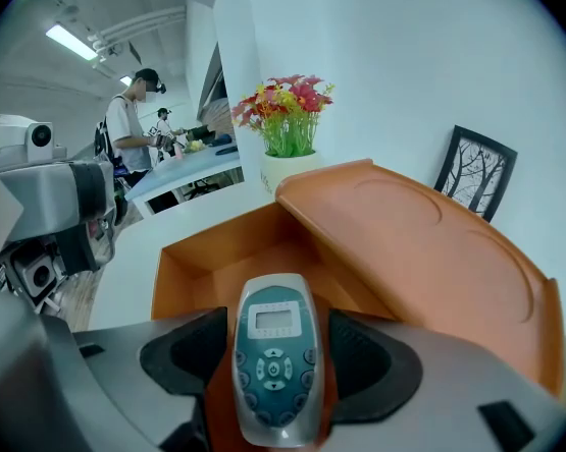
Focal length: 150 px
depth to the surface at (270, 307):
8.2cm.
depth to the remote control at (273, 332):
7.4cm.
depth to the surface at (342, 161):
41.9cm.
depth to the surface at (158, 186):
66.4cm.
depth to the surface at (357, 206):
12.2cm.
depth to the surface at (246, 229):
15.0cm.
